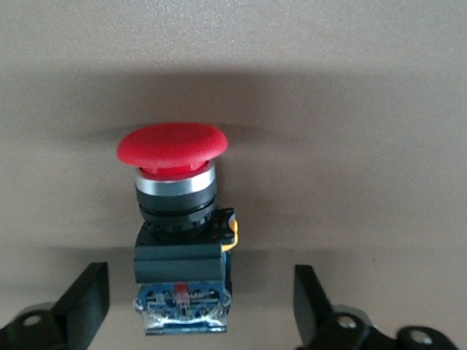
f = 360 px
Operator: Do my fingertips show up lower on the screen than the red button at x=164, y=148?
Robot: Yes.
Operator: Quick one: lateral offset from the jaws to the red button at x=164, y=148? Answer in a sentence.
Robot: The left/right gap between the gripper fingers and the red button at x=164, y=148 measures 1.1 cm left.
